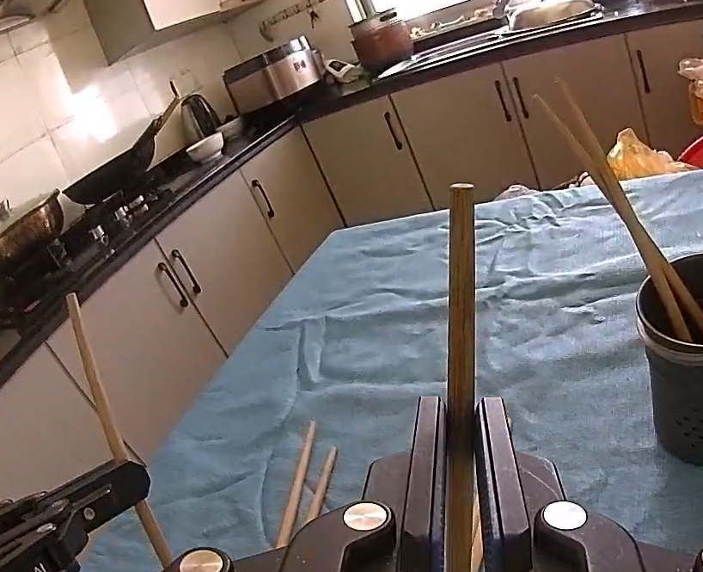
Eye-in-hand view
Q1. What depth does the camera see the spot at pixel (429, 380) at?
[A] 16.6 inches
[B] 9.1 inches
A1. A

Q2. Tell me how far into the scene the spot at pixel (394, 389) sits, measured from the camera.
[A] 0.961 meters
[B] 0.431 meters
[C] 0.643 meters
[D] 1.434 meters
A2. B

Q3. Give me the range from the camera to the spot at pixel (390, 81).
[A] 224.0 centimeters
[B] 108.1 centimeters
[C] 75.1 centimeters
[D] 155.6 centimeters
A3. D

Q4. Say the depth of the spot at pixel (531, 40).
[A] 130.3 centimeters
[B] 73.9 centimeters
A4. A

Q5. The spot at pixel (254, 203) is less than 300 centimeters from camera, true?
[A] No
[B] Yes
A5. B

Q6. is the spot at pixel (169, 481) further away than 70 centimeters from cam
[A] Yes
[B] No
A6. B

